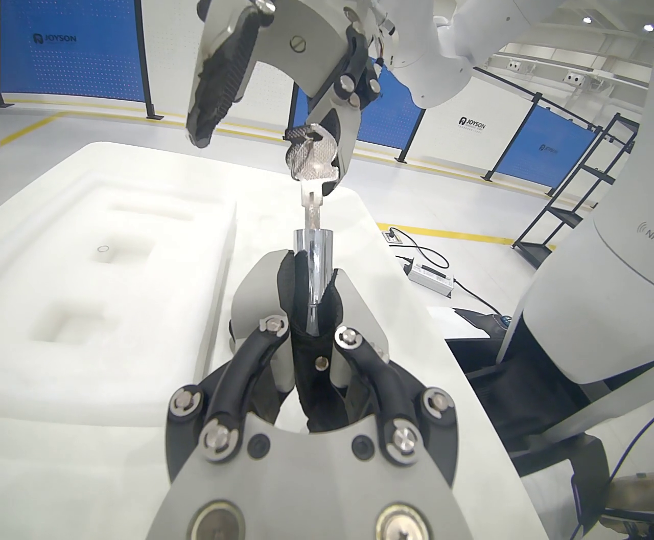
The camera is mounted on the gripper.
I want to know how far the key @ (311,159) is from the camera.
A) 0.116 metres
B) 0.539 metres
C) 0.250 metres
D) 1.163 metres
A)
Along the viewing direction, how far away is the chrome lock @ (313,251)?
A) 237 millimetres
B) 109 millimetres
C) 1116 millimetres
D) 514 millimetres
B)
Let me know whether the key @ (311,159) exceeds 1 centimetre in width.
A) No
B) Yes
B)
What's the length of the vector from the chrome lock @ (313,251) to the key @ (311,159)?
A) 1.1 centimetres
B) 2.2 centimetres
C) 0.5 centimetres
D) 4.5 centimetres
D)
